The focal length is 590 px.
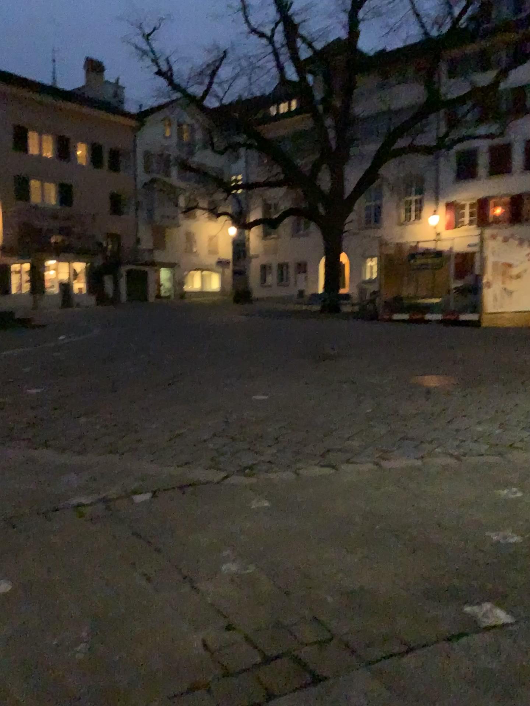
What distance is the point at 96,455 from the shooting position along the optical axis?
3.10 m

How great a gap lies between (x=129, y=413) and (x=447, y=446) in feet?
7.09

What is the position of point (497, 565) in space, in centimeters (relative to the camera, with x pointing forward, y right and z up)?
(173, 69, -65)

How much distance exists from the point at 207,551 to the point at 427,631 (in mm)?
731

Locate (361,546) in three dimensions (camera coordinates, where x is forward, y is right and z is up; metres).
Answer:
(1.87, 0.31, -0.64)

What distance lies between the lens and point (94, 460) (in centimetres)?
300

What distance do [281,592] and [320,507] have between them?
699 mm

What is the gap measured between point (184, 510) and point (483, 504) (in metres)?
1.13

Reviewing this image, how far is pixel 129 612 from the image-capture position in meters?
1.48

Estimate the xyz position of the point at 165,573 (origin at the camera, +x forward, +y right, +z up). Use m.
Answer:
(1.70, -0.28, -0.66)

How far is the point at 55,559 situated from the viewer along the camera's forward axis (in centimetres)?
181

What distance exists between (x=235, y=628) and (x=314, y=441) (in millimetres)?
2010

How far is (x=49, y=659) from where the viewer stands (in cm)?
129

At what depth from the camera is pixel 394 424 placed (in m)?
3.72

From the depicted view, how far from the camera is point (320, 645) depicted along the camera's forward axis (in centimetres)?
132

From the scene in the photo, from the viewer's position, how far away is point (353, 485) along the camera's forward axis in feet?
8.27

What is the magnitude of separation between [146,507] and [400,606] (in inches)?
44.4

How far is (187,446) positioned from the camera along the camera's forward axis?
3.29m
